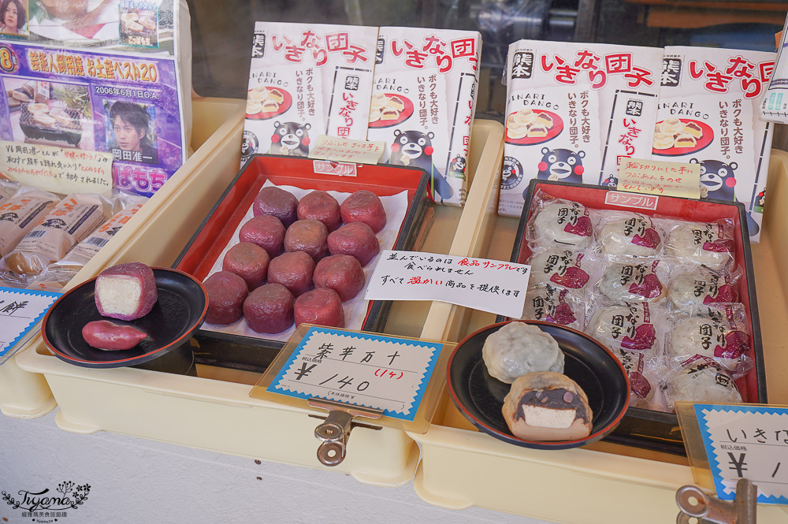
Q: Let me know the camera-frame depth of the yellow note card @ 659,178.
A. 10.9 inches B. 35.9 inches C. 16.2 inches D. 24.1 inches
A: B. 35.9 inches
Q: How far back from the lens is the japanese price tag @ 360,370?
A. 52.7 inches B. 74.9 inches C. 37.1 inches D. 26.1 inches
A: D. 26.1 inches
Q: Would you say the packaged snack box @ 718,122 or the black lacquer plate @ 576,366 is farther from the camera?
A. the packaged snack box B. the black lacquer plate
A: A. the packaged snack box
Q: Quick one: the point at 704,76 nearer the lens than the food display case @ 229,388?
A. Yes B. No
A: B. No
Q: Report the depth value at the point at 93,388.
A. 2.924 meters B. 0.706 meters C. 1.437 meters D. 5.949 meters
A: B. 0.706 meters
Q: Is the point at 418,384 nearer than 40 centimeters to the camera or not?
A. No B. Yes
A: A. No
